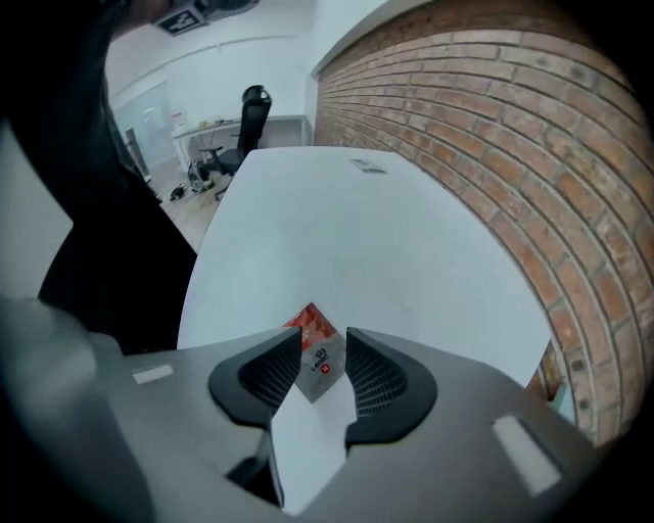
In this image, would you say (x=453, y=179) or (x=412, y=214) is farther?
(x=453, y=179)

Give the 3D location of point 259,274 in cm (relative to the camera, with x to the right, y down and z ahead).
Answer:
(-7.8, 1.7, 16.7)

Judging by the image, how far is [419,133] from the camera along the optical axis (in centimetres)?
39.7

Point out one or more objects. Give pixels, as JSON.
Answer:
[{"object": "small red-and-white packet", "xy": [312, 329]}]

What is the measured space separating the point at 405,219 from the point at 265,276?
0.244 metres

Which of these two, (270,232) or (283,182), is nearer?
(270,232)

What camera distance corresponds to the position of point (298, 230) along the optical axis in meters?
0.213

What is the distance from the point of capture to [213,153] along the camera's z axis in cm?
92.6

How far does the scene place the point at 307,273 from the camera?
17.2 centimetres

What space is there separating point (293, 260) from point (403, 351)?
0.479 ft

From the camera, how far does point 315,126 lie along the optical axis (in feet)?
6.448

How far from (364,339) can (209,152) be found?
157.7 centimetres

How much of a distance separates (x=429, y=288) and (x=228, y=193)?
1.251 feet

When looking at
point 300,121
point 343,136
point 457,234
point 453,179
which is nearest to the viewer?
point 457,234

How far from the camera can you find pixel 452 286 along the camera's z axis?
0.552 feet

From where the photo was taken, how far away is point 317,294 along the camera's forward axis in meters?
0.157

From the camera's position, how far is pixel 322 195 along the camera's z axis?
27.2cm

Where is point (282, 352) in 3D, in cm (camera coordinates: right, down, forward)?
(-2.7, 5.8, 8.5)
